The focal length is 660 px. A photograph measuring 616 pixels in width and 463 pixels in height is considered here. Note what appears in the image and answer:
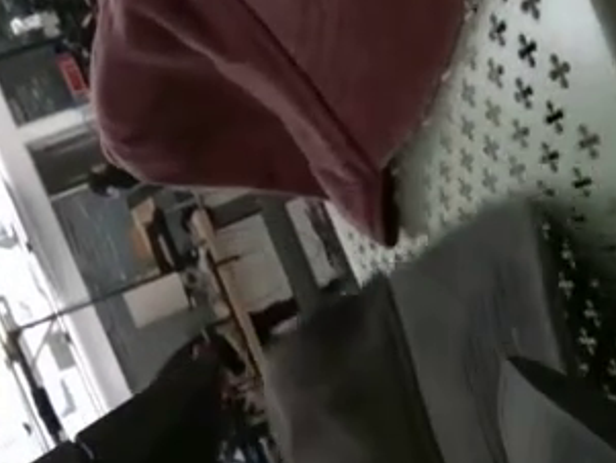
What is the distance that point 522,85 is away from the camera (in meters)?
0.154

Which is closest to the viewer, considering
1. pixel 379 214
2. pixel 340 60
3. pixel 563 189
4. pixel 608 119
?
pixel 608 119

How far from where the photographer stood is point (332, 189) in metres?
0.244

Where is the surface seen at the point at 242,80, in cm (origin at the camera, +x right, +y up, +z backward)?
(-2.0, 4.6, -20.7)

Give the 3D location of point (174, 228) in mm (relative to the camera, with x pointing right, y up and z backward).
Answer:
(-646, 11, -3251)

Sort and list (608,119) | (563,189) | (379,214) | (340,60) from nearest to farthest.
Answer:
(608,119) → (563,189) → (340,60) → (379,214)

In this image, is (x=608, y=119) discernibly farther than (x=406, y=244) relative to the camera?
No

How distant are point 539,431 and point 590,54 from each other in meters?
0.076

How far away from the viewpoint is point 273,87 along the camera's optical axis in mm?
203

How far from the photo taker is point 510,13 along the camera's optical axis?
148mm

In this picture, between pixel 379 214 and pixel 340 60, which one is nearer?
pixel 340 60

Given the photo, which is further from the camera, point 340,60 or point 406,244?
point 406,244

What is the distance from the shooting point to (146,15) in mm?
202

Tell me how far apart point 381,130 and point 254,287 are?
2612 millimetres

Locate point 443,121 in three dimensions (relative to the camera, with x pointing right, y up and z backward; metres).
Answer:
(0.040, 0.032, -0.197)

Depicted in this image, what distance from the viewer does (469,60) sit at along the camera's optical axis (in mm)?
171

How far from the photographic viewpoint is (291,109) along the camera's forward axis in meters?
0.210

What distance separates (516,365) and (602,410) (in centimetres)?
2.3

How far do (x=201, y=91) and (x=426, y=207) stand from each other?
0.296ft

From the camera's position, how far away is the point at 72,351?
3511mm

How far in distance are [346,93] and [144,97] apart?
8.3 centimetres

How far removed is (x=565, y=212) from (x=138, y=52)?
0.451 feet

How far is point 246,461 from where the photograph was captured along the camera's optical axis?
10.533ft
